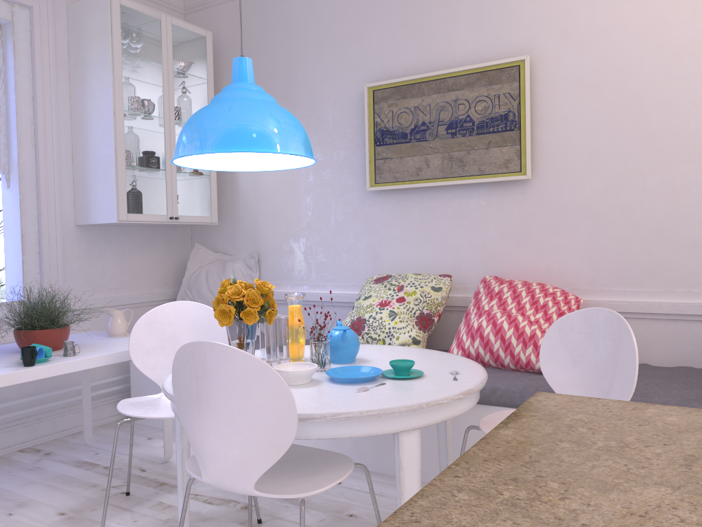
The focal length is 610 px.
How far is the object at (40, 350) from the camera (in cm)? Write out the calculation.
Edge pixels: (31, 344), (51, 357)
True size ~ 9.9 cm
Apparent size = sqrt((51 - 31)**2 + (357 - 344)**2) = 24 px
Depth = focal length * true size / apparent size = 610 * 9.9 / 24 = 251.6 cm
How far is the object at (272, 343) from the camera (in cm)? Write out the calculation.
Edge pixels: (276, 315), (279, 363)
True size ~ 18.3 cm
Apparent size = sqrt((279 - 276)**2 + (363 - 315)**2) = 48 px
Depth = focal length * true size / apparent size = 610 * 18.3 / 48 = 232.6 cm
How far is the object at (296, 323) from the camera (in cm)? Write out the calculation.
Edge pixels: (293, 292), (298, 361)
True size ~ 27.4 cm
Apparent size = sqrt((298 - 293)**2 + (361 - 292)**2) = 69 px
Depth = focal length * true size / apparent size = 610 * 27.4 / 69 = 242.2 cm
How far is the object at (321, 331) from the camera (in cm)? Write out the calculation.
Edge pixels: (319, 297), (327, 369)
True size ~ 26.1 cm
Apparent size = sqrt((327 - 319)**2 + (369 - 297)**2) = 72 px
Depth = focal length * true size / apparent size = 610 * 26.1 / 72 = 221.1 cm
